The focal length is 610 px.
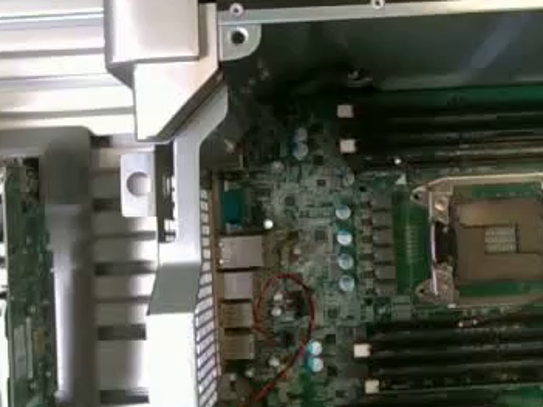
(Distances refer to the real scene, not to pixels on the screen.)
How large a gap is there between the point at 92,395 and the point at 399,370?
0.19m

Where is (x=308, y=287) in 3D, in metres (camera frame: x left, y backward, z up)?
(-0.022, -0.358, -0.049)

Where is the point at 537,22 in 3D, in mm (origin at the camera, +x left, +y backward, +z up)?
(-104, -229, 71)

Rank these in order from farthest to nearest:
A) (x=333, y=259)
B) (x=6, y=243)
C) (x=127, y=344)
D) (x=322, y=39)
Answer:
(x=127, y=344) > (x=333, y=259) > (x=6, y=243) > (x=322, y=39)

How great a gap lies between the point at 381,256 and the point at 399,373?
0.222 ft

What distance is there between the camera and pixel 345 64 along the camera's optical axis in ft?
0.99

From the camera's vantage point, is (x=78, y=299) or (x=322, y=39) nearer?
(x=322, y=39)

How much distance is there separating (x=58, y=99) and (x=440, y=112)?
24.0cm

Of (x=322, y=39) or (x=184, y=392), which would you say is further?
(x=322, y=39)

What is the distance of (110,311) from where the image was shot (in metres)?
0.39

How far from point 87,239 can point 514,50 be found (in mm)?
271

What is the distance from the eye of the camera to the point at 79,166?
1.288 feet

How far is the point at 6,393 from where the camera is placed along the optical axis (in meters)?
0.31

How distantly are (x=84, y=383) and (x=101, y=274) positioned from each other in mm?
67

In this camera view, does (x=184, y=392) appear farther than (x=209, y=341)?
No

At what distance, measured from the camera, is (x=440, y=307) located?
0.35 meters

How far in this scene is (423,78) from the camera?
343mm

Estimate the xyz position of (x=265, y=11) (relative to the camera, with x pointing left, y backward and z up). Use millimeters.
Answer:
(2, -217, 68)

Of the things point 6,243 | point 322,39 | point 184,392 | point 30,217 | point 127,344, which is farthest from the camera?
point 127,344

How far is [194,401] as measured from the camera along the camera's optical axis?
210 millimetres

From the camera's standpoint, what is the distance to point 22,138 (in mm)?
396

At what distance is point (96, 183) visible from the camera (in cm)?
39.4

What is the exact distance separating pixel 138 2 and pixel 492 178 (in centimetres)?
22.8
